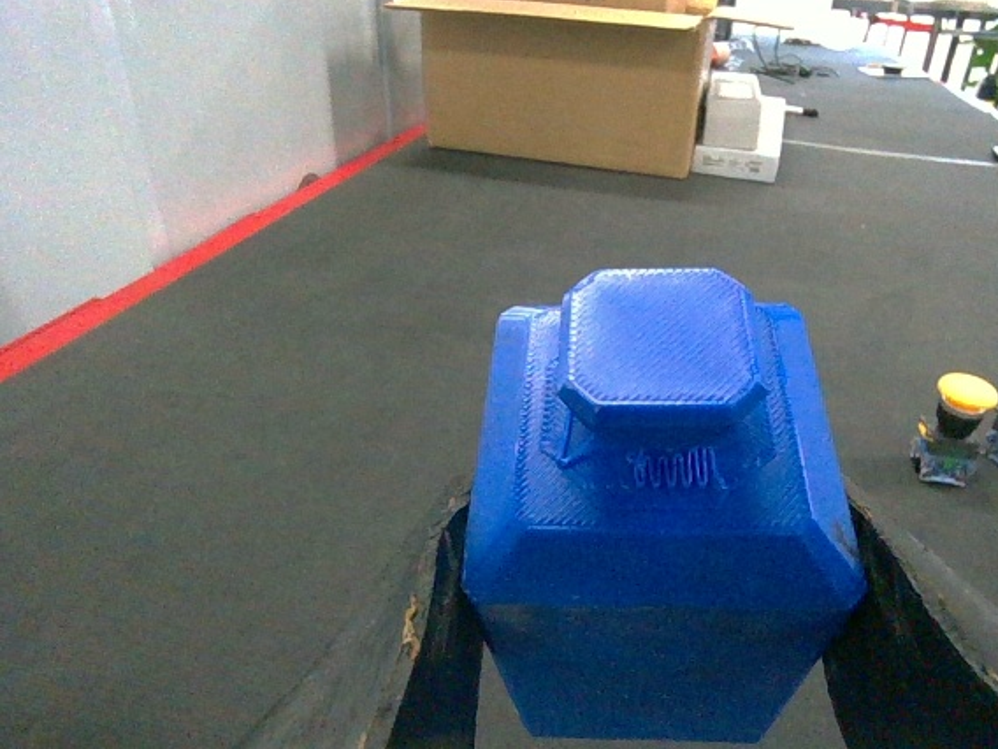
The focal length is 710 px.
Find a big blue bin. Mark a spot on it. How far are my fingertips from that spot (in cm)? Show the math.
Where the fingertips would meet: at (639, 503), depth ≈ 10.0 cm
Big blue bin: at (665, 574), depth ≈ 7.3 cm
Forward = object depth − fingertip depth = 7.3 − 10.0 = -2.7 cm
Right of the fingertips ≈ 0.0 cm
Down from the fingertips ≈ 0.1 cm
Distance = √(forward² + right² + down²) = √((-2.7)² + 0.0² + 0.1²) = 2.7 cm
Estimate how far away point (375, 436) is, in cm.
54.3
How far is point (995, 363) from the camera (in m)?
0.69
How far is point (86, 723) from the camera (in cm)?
34.5
